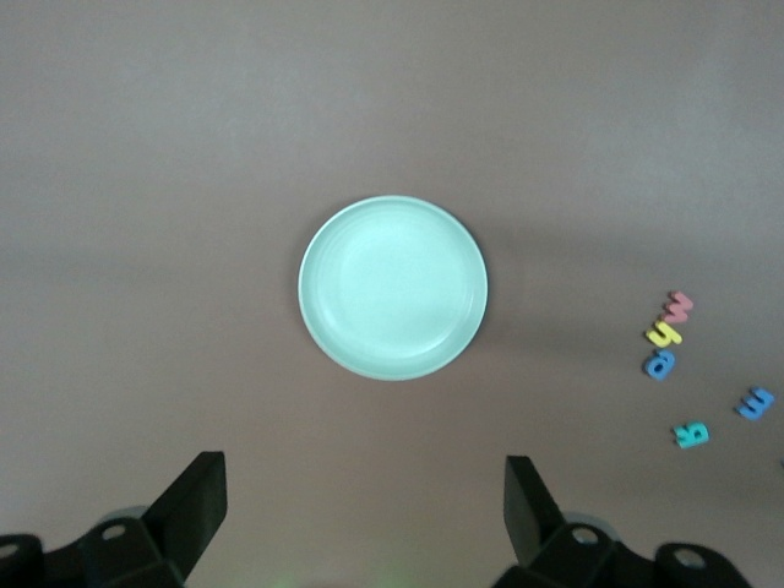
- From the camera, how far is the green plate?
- 51.9 cm
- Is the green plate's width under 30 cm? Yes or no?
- yes
